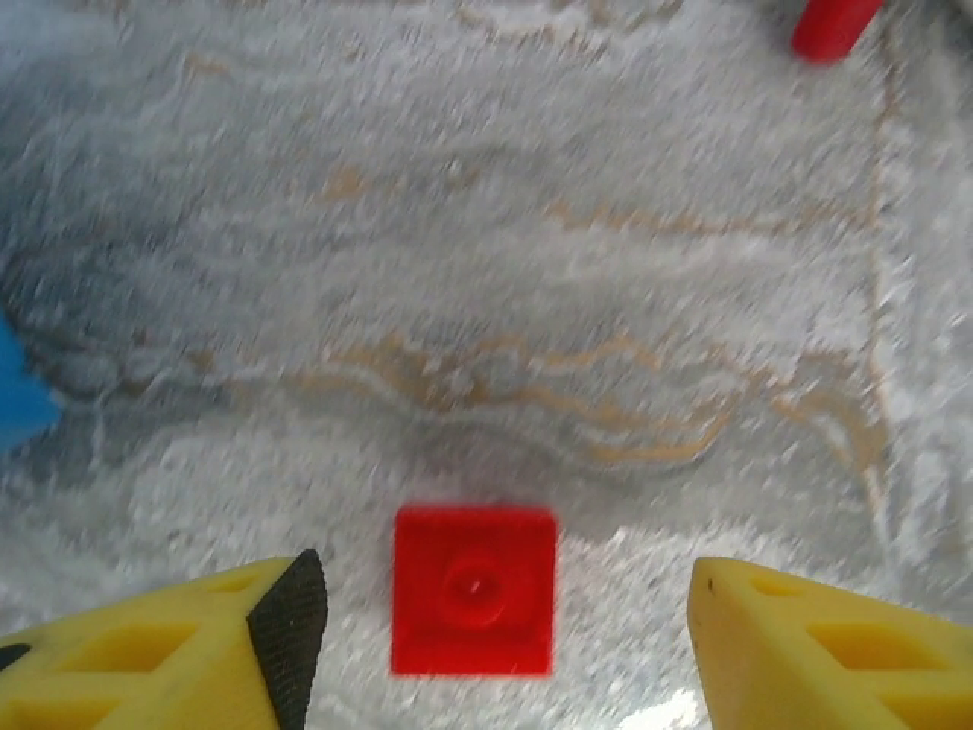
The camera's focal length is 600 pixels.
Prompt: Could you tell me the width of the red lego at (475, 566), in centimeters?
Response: 3.1 cm

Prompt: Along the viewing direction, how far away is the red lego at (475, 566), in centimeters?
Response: 11.4 cm

